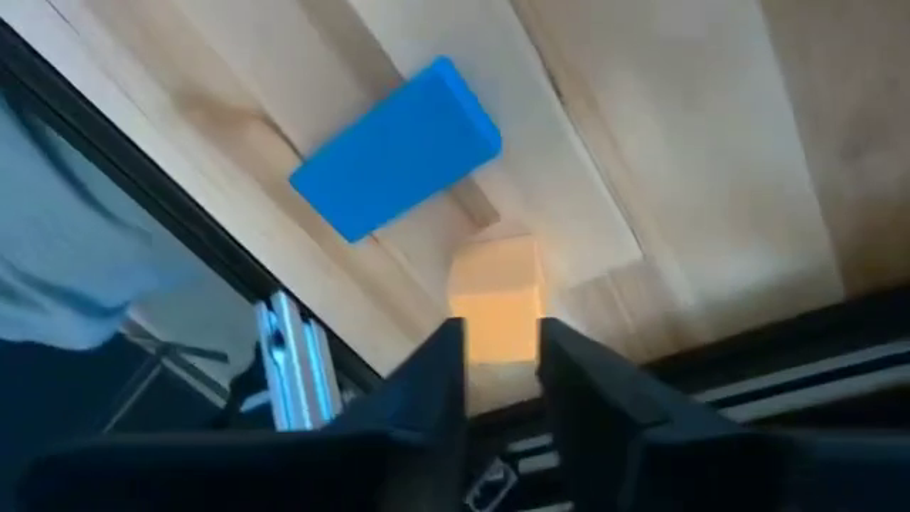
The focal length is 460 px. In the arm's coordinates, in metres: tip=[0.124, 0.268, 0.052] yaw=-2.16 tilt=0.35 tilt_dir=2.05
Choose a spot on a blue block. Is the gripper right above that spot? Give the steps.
Blue block: at (424, 137)
Where the gripper would land: (525, 206)
Offset right in the image ~ -0.030 m
Offset up in the image ~ 0.028 m
Image right, in the arm's axes = (cos(yaw), sin(yaw)) = (cos(-2.16), sin(-2.16)) = (-0.556, -0.831)
Image up, in the arm's axes = (-sin(yaw), cos(yaw)) = (0.831, -0.556)
Move = offset right * image right + offset up * image up = -0.030 * (-0.556, -0.831) + 0.028 * (0.831, -0.556) = (0.040, 0.009) m
Goal = tip + move = (0.124, 0.268) + (0.040, 0.009) = (0.164, 0.277) m
Length of the move = sqrt(0.040**2 + 0.009**2) = 0.041 m
Lined up (within 0.02 m)? 0.041 >= 0.02, so no
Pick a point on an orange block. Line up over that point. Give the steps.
Orange block: at (498, 299)
Where the gripper would land: (525, 206)
Offset right in the image ~ -0.004 m
Offset up in the image ~ -0.011 m
Image right, in the arm's axes = (cos(yaw), sin(yaw)) = (cos(-2.16), sin(-2.16)) = (-0.556, -0.831)
Image up, in the arm's axes = (-sin(yaw), cos(yaw)) = (0.831, -0.556)
Move = offset right * image right + offset up * image up = -0.004 * (-0.556, -0.831) + (-0.011) * (0.831, -0.556) = (-0.007, 0.009) m
Goal = tip + move = (0.124, 0.268) + (-0.007, 0.009) = (0.117, 0.277) m
Length of the move = sqrt((-0.007)**2 + 0.009**2) = 0.011 m
Lined up before moving (within 0.02 m)? 0.011 < 0.02, so yes
